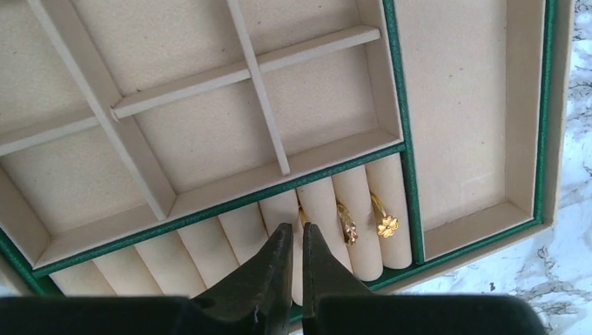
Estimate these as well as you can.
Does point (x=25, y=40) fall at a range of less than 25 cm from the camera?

Yes.

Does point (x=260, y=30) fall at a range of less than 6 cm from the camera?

No.

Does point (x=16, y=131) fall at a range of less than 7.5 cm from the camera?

No.

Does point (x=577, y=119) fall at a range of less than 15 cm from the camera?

No.

